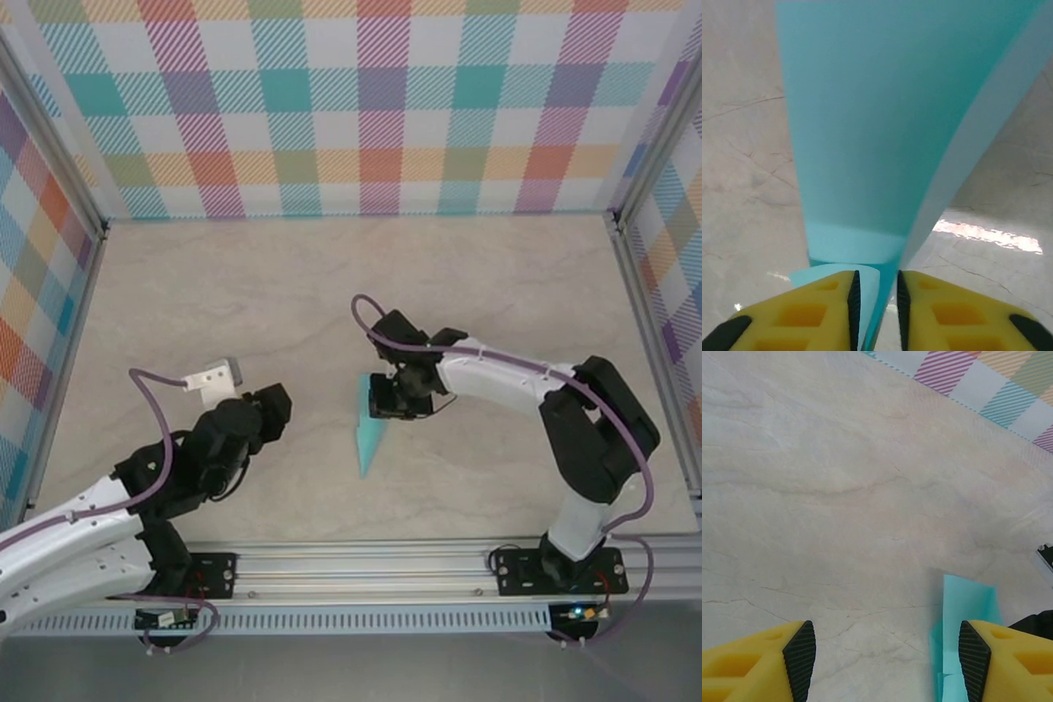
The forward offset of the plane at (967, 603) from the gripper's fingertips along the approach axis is 190 mm.
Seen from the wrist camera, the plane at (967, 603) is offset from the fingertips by 96 mm right.
